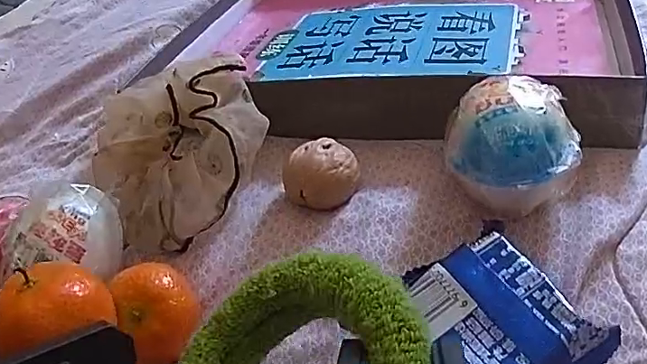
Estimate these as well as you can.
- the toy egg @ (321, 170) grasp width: 33 mm
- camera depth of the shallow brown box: 242 mm
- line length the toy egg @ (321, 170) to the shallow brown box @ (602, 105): 130 mm
